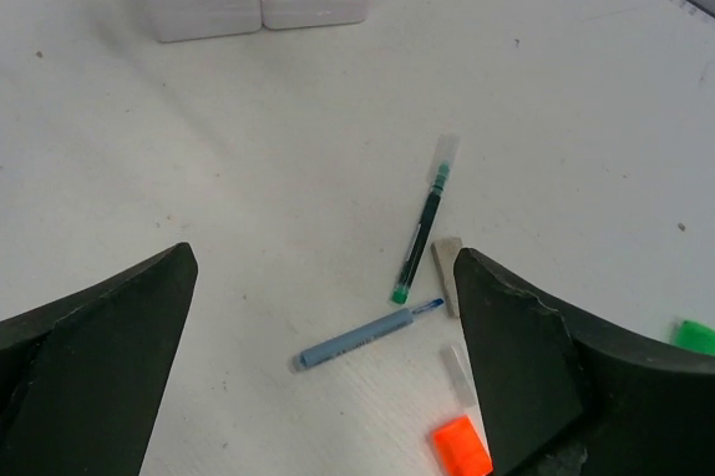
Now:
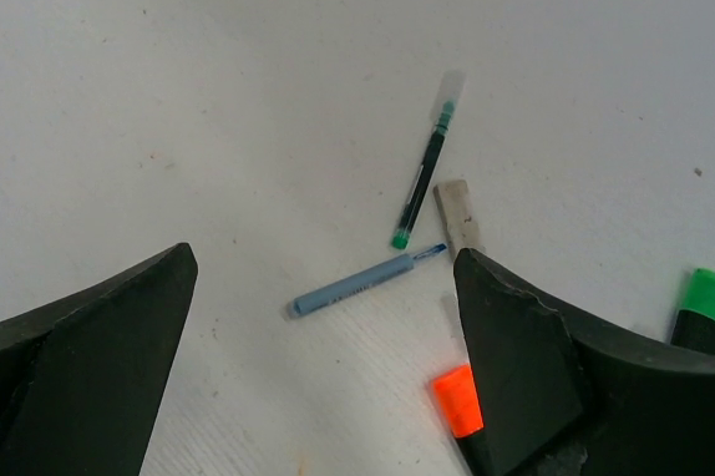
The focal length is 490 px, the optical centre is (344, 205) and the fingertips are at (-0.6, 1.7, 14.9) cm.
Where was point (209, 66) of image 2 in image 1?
[223, 133]
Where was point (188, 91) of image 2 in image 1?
[203, 157]
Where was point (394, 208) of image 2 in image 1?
[394, 265]
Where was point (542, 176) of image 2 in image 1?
[533, 232]
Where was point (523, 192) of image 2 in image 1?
[516, 248]
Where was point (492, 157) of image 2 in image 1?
[485, 215]
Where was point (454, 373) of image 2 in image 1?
[453, 424]
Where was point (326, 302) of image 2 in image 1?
[331, 355]
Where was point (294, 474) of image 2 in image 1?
out of view
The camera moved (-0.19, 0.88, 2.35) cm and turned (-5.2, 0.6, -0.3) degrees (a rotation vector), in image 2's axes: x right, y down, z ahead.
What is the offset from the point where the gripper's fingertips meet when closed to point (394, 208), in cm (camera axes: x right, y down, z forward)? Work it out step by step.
Same point in image 1: (394, 265)
Lens distortion: small
With the camera's turn undone = (394, 265) rotated by (5.2, -0.6, 0.3) degrees = (388, 220)
Disparity in y = 220 - 208 = 12 px
Pixels from centre = 220 - 205 = 15 px
Depth = (focal length * move down - pixels from centre * move ahead) / disparity = (490 * 0.88 - 15 * 2.35) / 12 = (431.2 - 35.25) / 12 = 395.95 / 12 = 33.0 cm
Right of the camera = (x - centre x) * depth / focal length = (394 - 344) * 33.0 / 490 = 3.4 cm
Down from the camera = (y - centre y) * depth / focal length = (208 - 205) * 33.0 / 490 = 0.2 cm
From the fingertips = (right, down, depth) - fingertips = (3.4, 0.2, 33.0) - (-0.6, 1.7, 14.9) = (4.0, -1.5, 18.1) cm
Is that point where the fingertips would close? no
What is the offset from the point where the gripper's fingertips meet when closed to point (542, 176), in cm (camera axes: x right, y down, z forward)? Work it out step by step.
Same point in image 1: (533, 232)
Lens distortion: small
With the camera's turn undone = (533, 232) rotated by (5.2, -0.6, 0.3) degrees = (527, 188)
Disparity in x = 527 - 542 = -15 px
Pixels from centre = 527 - 344 = 183 px
Depth = (focal length * move right - pixels from centre * move ahead) / disparity = (490 * (-0.19) - 183 * 2.35) / (-15) = (-93.1 - 430.05) / (-15) = -523.15 / (-15) = 34.9 cm
Right of the camera = (x - centre x) * depth / focal length = (542 - 344) * 34.9 / 490 = 14.1 cm
Down from the camera = (y - centre y) * depth / focal length = (176 - 205) * 34.9 / 490 = -2.1 cm
From the fingertips = (right, down, depth) - fingertips = (14.1, -2.1, 34.9) - (-0.6, 1.7, 14.9) = (14.7, -3.8, 20.0) cm
Is that point where the fingertips would close? no
